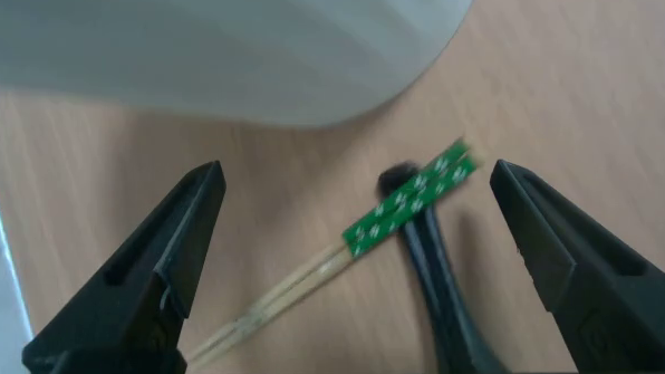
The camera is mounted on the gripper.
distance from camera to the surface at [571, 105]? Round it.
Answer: 14 cm
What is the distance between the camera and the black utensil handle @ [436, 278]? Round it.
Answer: 15 cm
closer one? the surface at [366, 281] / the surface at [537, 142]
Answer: the surface at [537, 142]
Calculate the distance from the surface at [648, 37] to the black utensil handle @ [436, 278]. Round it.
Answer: 12 cm
